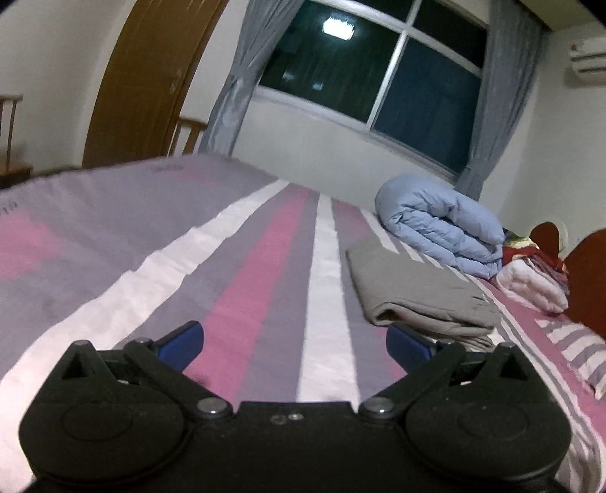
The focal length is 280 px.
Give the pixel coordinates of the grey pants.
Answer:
(413,292)

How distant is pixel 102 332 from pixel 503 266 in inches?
49.75

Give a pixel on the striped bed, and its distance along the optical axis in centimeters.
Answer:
(242,281), 35.4 centimeters

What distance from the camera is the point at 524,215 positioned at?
57.12 inches

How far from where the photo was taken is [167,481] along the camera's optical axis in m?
0.036

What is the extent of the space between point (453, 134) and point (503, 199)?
642 millimetres

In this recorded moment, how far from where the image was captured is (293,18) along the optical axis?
1.392 meters

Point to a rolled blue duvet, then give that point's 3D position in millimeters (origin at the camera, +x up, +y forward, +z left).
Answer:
[439, 224], at (126, 940, -529)

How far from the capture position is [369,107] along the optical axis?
161.7cm

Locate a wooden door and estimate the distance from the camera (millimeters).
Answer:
(144,80), 1433 millimeters

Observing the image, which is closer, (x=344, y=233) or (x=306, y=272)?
(x=306, y=272)

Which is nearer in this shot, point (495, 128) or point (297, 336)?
point (297, 336)

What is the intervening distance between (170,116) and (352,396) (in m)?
1.896

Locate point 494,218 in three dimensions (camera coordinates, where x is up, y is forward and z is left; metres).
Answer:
(0.161, 0.914, -0.787)

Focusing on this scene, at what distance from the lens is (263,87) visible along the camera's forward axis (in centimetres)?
157.4

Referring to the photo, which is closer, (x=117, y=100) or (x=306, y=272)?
(x=306, y=272)

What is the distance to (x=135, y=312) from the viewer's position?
0.226m

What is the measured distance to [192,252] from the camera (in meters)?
0.369

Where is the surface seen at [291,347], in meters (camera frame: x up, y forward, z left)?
(-0.087, 0.266, 0.005)

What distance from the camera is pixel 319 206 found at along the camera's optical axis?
0.988 metres

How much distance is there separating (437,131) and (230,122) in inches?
54.46

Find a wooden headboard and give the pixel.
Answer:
(583, 277)
